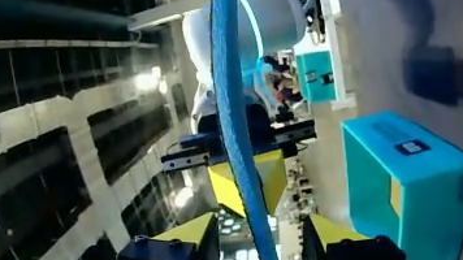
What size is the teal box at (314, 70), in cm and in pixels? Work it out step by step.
Real size ≈ 27.6 cm
Endpoints: (312, 52), (319, 101)
Size in the image = √((319 − 312)² + (101 − 52)²) = 49 px
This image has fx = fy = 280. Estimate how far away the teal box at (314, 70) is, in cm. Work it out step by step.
Depth = focal length × real size / size in the image = 280 × 27.6 / 49 = 157.7 cm
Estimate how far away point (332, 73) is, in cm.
148.1
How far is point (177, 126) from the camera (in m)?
7.992
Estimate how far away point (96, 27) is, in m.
5.011
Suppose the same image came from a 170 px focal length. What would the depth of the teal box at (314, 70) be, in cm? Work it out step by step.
Depth = focal length × real size / size in the image = 170 × 27.6 / 49 = 95.8 cm
